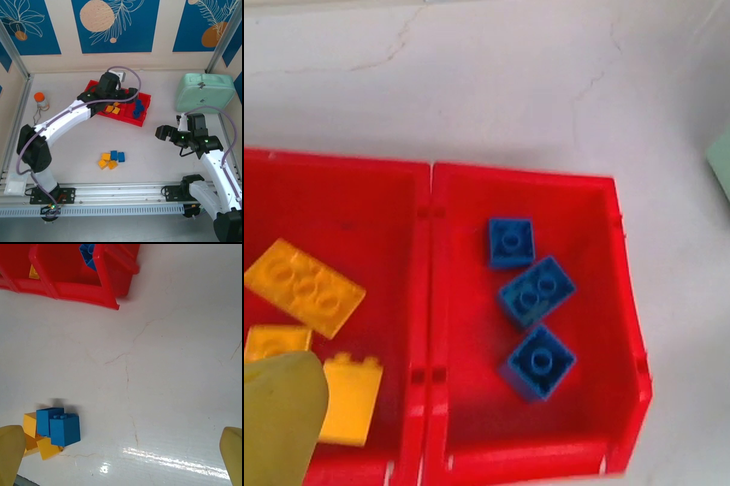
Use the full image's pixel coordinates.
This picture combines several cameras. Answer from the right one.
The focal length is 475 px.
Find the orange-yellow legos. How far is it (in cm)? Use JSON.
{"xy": [302, 286], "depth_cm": 28.1}
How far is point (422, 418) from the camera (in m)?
0.224
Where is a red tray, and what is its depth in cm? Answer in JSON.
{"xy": [523, 178], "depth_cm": 30.2}
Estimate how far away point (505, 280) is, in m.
0.339
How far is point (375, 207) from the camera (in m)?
0.313
